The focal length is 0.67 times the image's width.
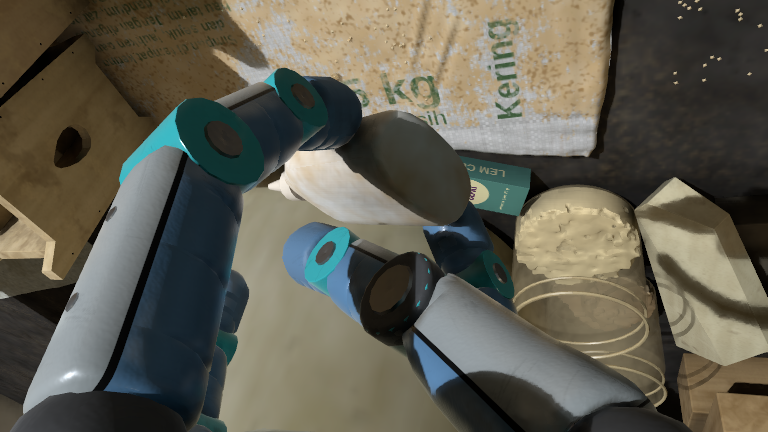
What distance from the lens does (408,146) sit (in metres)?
0.12

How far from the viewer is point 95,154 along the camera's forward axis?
41.5 cm

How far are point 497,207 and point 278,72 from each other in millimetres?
374

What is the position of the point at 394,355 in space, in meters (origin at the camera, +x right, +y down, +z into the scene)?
(0.007, 0.099, 0.372)

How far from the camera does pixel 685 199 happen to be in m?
0.40

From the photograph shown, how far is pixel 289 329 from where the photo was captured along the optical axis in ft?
1.20

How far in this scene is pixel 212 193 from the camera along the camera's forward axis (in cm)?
6.6

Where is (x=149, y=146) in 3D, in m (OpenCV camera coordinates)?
(-0.032, -0.009, 0.071)

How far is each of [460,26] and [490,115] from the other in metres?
0.08

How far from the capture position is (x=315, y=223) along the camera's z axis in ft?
0.40

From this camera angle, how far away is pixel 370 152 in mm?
112

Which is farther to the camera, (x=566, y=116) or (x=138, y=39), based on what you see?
(x=138, y=39)

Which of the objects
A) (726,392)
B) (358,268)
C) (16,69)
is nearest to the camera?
(358,268)

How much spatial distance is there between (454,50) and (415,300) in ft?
1.02

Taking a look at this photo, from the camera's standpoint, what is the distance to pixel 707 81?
347 millimetres

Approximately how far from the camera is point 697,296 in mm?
441

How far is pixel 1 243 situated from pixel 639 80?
50.2cm

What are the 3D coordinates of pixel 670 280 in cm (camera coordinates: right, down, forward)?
(24.8, 5.6, 45.1)

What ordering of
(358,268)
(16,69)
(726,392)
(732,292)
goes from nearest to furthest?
(358,268)
(16,69)
(732,292)
(726,392)

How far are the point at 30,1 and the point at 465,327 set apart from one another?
1.328ft

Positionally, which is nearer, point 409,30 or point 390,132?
point 390,132

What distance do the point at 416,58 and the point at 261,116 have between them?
0.993ft
